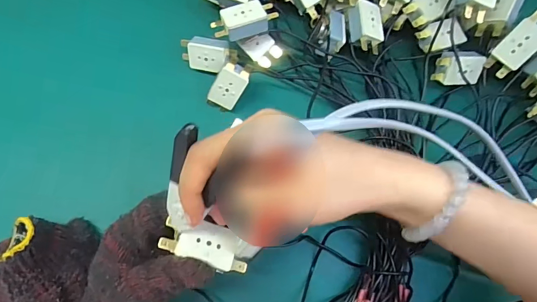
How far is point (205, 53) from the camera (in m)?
0.382
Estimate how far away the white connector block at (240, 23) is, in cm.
35.7
